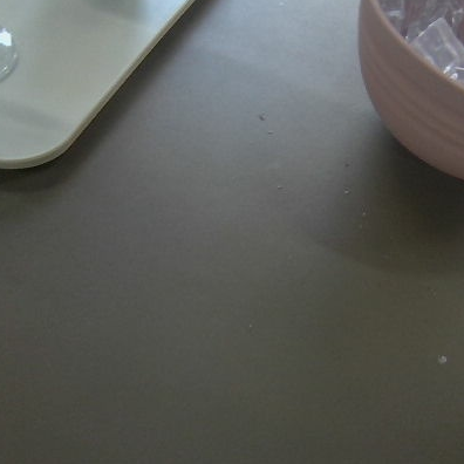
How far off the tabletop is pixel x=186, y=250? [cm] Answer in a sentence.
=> It's 0.0cm up.
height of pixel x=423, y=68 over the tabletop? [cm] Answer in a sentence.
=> It's 9.9cm up.
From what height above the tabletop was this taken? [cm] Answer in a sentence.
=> It's 24.8cm up.
